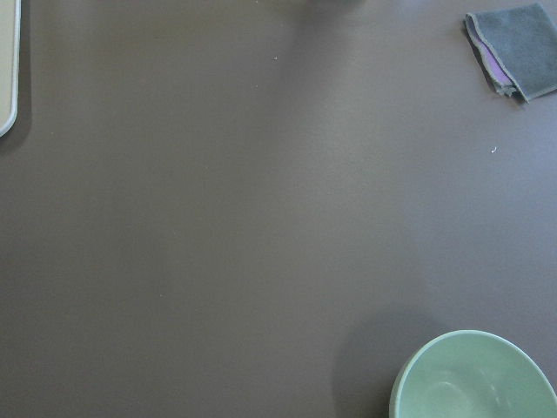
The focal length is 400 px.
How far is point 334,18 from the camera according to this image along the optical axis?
0.49 m

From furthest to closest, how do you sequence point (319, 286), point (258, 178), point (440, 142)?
point (440, 142)
point (258, 178)
point (319, 286)

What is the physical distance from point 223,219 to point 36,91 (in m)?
0.23

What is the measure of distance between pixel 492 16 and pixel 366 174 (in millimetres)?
289

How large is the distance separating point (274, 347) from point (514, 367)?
194 mm

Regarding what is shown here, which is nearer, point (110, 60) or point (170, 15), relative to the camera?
point (110, 60)

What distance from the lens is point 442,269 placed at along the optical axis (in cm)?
39.2

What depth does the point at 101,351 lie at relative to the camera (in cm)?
32.9

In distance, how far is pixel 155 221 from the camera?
14.64 inches

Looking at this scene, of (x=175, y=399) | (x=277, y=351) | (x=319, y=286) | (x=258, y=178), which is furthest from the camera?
(x=258, y=178)

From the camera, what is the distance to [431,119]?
0.45 meters

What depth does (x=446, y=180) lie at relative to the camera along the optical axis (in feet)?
1.40

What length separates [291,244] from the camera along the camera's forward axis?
0.38m

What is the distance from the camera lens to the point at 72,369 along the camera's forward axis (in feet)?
1.05

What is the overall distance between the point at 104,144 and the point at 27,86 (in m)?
0.10

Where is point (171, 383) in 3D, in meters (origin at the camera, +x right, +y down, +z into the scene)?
(-0.086, 0.139, 0.327)

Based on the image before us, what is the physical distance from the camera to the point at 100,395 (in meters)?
0.32

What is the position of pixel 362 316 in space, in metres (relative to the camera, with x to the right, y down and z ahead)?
(0.075, 0.095, 0.366)

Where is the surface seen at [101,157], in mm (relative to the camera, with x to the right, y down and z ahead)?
(-170, -52, 387)

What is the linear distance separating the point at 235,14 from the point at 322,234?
0.28 meters

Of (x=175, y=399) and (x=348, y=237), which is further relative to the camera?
(x=348, y=237)

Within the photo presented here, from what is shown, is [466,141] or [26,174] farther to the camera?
[466,141]

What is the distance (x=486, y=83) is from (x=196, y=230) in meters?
0.38
